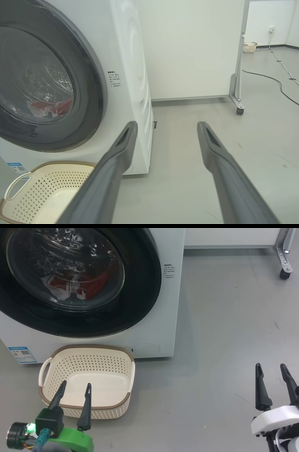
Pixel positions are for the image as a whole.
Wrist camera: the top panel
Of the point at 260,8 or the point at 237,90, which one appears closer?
the point at 237,90

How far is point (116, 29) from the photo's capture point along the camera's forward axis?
1.312 feet

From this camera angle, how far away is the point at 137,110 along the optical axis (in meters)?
0.522

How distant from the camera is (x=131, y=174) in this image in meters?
0.631

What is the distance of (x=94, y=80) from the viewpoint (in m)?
0.408

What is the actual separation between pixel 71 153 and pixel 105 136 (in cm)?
16.8

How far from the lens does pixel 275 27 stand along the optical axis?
2414 millimetres

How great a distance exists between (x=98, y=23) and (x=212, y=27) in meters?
0.739

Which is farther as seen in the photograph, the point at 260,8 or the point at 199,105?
the point at 260,8

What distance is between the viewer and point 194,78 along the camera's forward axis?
1.015 metres

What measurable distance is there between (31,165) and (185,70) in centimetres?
94.3

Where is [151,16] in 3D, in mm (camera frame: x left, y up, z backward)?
(-10, 529, -883)

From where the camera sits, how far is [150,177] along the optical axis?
63.3 cm

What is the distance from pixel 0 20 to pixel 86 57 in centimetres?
25.2

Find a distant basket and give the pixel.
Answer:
(249, 47)

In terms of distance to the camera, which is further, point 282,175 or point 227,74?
point 227,74

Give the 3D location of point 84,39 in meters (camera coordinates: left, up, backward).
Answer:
(0.159, 0.177, -0.400)

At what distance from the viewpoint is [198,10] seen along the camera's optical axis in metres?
0.850
